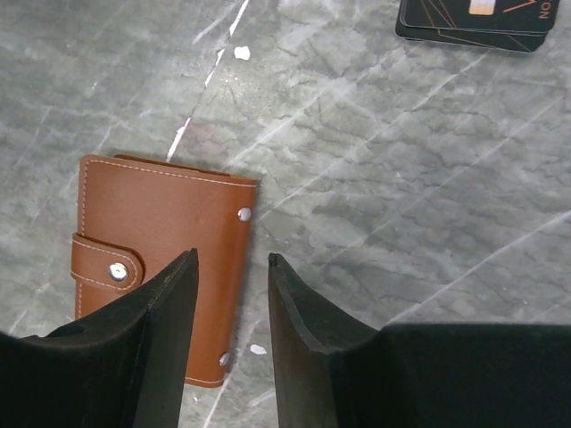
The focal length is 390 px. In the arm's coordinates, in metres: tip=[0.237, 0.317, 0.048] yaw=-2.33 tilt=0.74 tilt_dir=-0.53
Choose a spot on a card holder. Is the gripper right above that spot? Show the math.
Card holder: at (161, 209)
Where the gripper would land: (246, 243)
Error right in the image ≈ -0.038 m
Error up in the image ≈ 0.016 m
Image right, in the arm's axes = (cos(yaw), sin(yaw)) = (cos(-2.33), sin(-2.33)) = (-0.688, -0.725)
Image up, in the arm's axes = (-sin(yaw), cos(yaw)) = (0.725, -0.688)
Move = error right × image right + error up × image up = -0.038 × (-0.688, -0.725) + 0.016 × (0.725, -0.688) = (0.038, 0.017) m
Goal = tip + move = (0.237, 0.317) + (0.038, 0.017) = (0.275, 0.334) m
Distance to move = √(0.038² + 0.017²) = 0.042 m
Lined up (within 0.02 m)? 0.042 ≥ 0.02, so no
